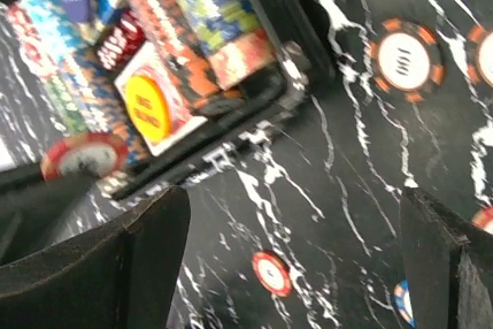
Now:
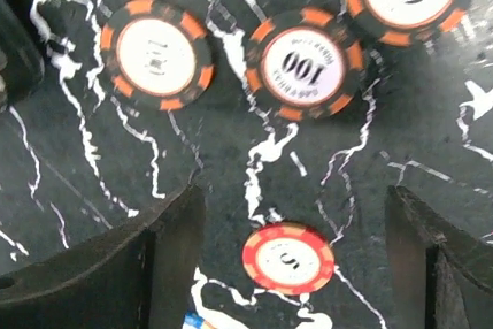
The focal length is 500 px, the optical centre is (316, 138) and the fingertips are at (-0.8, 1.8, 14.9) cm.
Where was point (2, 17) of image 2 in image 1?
[311, 39]
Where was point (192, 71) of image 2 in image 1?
[427, 70]
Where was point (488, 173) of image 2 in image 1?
out of view
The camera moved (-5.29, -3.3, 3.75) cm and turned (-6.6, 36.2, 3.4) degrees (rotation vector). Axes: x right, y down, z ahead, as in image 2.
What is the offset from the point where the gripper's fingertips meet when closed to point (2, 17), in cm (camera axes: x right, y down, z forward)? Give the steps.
In image 1: (311, 39)
Lens distortion: small
Corrected for the turn = (311, 39) rotated by (6.6, -36.2, -3.4) degrees = (-76, -47)
Shift in x = -76 - 2 = -78 px
Pixels from centre = -76 - 316 = -392 px
Depth = (focal length * move right - pixels from centre * move ahead) / shift = (500 * (-5.29) - (-392) * 3.75) / (-78) = (-2645 - (-1470)) / (-78) = -1175 / (-78) = 15.1 cm
Right of the camera = (x - centre x) * depth / focal length = (2 - 316) * 15.1 / 500 = -9.5 cm
Down from the camera = (y - centre y) * depth / focal length = (17 - 138) * 15.1 / 500 = -3.7 cm
Offset = (right, down, depth) - fingertips = (-9.5, -3.7, 15.1) - (-0.8, 1.8, 14.9) = (-8.7, -5.5, 0.2) cm
If I closed now, would that point be between the fingertips? no
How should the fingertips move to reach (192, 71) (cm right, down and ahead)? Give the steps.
In image 1: (427, 70)
Lens distortion: small
Corrected for the turn = (427, 70) rotated by (6.6, -36.2, -3.4) degrees = (88, 4)
Shift in x = 88 - 192 = -104 px
Pixels from centre = 88 - 316 = -228 px
Depth = (focal length * move right - pixels from centre * move ahead) / shift = (500 * (-5.29) - (-228) * 3.75) / (-104) = (-2645 - (-855)) / (-104) = -1790 / (-104) = 17.2 cm
Right of the camera = (x - centre x) * depth / focal length = (192 - 316) * 17.2 / 500 = -4.3 cm
Down from the camera = (y - centre y) * depth / focal length = (71 - 138) * 17.2 / 500 = -2.3 cm
Offset = (right, down, depth) - fingertips = (-4.3, -2.3, 17.2) - (-0.8, 1.8, 14.9) = (-3.5, -4.1, 2.3) cm
If I closed now, would that point be between the fingertips? no
